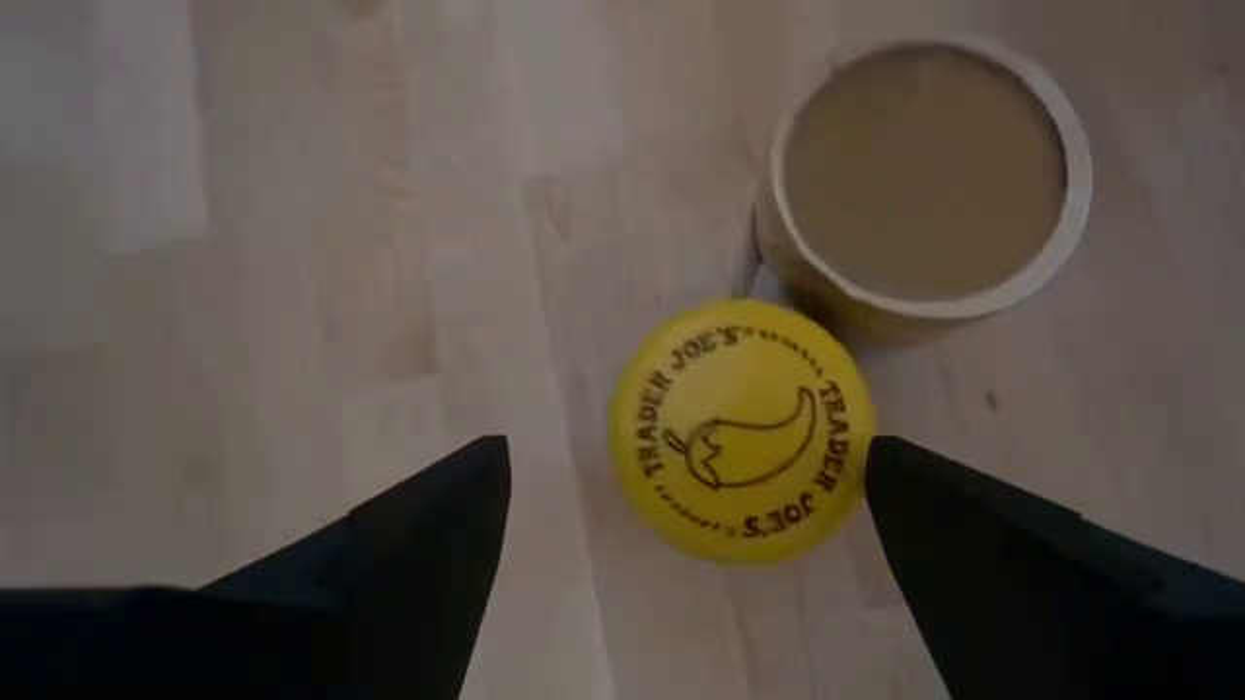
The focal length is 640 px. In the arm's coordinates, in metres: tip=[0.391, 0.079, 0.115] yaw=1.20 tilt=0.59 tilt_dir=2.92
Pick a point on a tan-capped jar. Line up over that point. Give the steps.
Tan-capped jar: pixel (919, 185)
Where the gripper would land: (690, 461)
Offset right in the picture ~ 0.045 m
Offset up in the picture ~ 0.054 m
Picture right, in the arm's axes = (cos(yaw), sin(yaw)) = (cos(1.20), sin(1.20)) = (0.362, 0.932)
Picture up, in the arm's axes = (-sin(yaw), cos(yaw)) = (-0.932, 0.362)
Move = offset right * picture right + offset up * picture up = 0.045 * (0.362, 0.932) + 0.054 * (-0.932, 0.362) = (-0.034, 0.061) m
New position = tip + move = (0.391, 0.079) + (-0.034, 0.061) = (0.357, 0.140) m
Distance to move = sqrt((-0.034)**2 + 0.061**2) = 0.070 m
Lined up already (within 0.02 m)? 0.070 >= 0.02, so no
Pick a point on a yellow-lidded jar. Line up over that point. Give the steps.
Yellow-lidded jar: pixel (740, 428)
Where the gripper would land: (690, 461)
Offset right in the picture ~ 0.009 m
Offset up in the picture ~ 0.005 m
Picture right, in the arm's axes = (cos(yaw), sin(yaw)) = (cos(1.20), sin(1.20)) = (0.362, 0.932)
Picture up, in the arm's axes = (-sin(yaw), cos(yaw)) = (-0.932, 0.362)
Move = offset right * picture right + offset up * picture up = 0.009 * (0.362, 0.932) + 0.005 * (-0.932, 0.362) = (-0.001, 0.010) m
New position = tip + move = (0.391, 0.079) + (-0.001, 0.010) = (0.390, 0.089) m
Distance to move = sqrt((-0.001)**2 + 0.010**2) = 0.010 m
Lined up already (within 0.02 m)? 0.010 < 0.02, so yes
